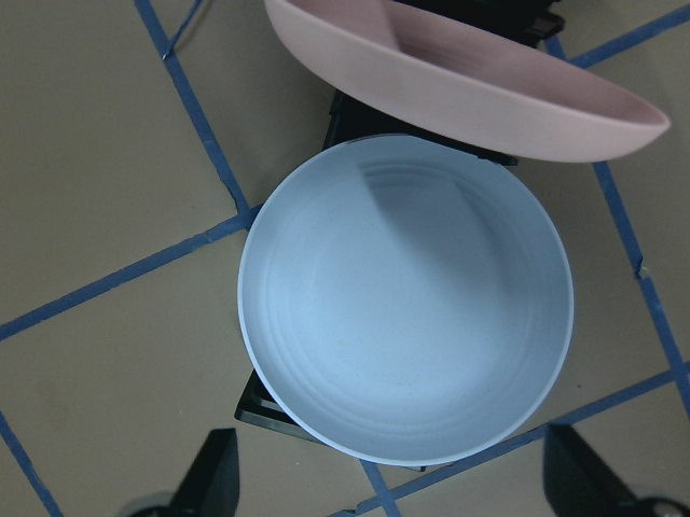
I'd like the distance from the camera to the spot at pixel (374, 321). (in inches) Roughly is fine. 14 in, roughly.
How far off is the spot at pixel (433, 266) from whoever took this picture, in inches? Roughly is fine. About 13 in from the camera.
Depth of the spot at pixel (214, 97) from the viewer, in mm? 342 mm, roughly.
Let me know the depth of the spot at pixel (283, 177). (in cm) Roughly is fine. Roughly 35 cm.
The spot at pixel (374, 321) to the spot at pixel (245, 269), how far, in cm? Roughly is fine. Approximately 10 cm.
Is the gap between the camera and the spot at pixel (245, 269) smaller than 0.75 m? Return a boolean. True
